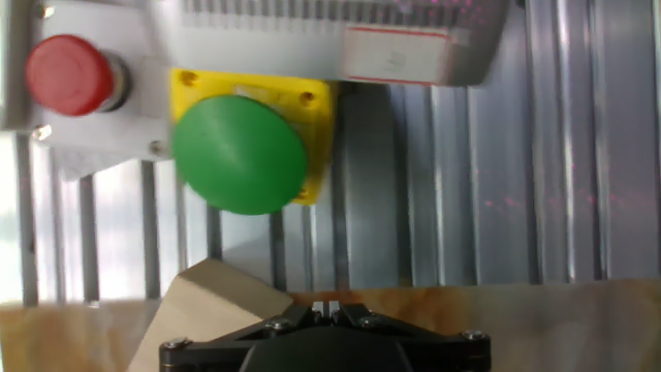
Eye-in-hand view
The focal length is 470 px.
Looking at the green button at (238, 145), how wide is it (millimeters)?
57 millimeters
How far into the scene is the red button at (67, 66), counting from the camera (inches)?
7.5 inches
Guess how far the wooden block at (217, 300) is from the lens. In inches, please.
9.3 inches
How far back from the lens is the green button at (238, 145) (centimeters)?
19.3 centimeters
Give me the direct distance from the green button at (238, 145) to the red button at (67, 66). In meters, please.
0.076 meters
